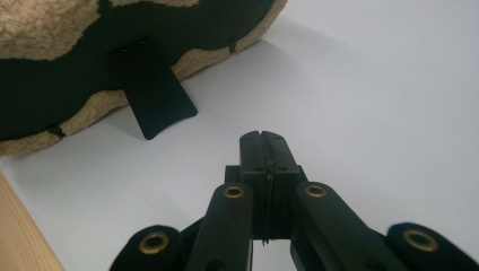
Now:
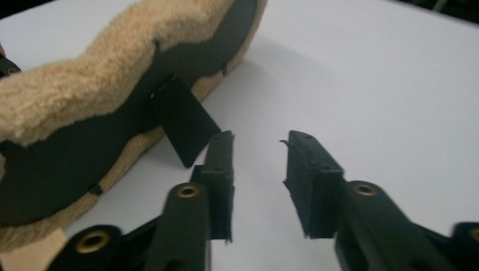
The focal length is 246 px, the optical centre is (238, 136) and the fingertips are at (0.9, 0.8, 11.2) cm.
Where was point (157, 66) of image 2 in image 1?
[115, 22]
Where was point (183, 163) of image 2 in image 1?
[144, 135]
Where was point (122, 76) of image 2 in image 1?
[52, 23]
